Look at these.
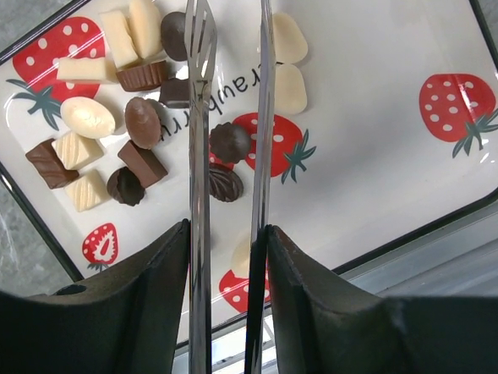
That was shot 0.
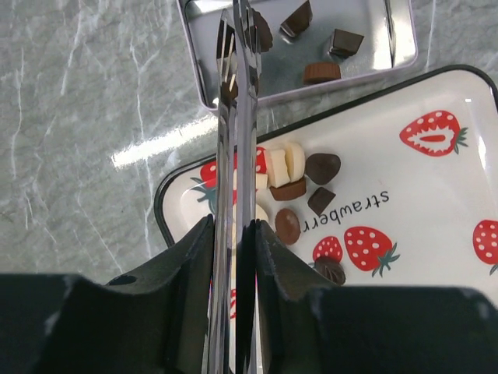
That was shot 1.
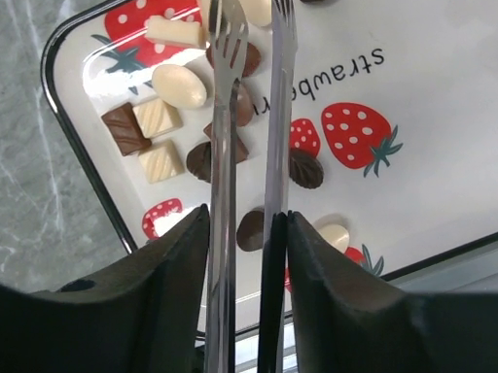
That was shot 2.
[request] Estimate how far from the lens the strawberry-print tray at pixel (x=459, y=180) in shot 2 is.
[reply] ~28.5 cm
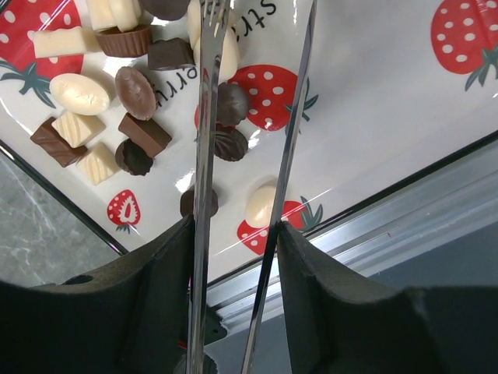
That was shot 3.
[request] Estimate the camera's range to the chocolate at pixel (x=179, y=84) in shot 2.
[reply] ~26.0 cm
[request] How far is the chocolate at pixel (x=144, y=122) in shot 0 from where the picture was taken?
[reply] ~23.6 cm
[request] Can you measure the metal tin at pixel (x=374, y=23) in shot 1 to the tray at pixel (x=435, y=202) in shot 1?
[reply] ~19.3 cm
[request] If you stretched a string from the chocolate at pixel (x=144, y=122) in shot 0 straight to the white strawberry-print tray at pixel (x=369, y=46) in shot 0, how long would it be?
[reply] ~16.8 cm
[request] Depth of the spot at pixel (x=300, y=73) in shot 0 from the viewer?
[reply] ~24.0 cm
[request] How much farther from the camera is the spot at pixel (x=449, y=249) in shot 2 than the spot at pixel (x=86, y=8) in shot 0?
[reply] 6.6 cm
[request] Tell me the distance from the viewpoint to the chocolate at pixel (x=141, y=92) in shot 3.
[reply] ~20.9 cm
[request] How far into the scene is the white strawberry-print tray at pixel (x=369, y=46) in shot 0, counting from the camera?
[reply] ~23.4 cm
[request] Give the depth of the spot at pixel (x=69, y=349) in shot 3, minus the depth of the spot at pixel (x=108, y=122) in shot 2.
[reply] -21.8 cm
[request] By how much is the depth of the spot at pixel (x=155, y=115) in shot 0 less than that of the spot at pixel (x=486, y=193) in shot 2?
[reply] 5.0 cm
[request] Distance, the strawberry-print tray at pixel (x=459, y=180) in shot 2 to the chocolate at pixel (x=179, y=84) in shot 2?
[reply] ~22.1 cm
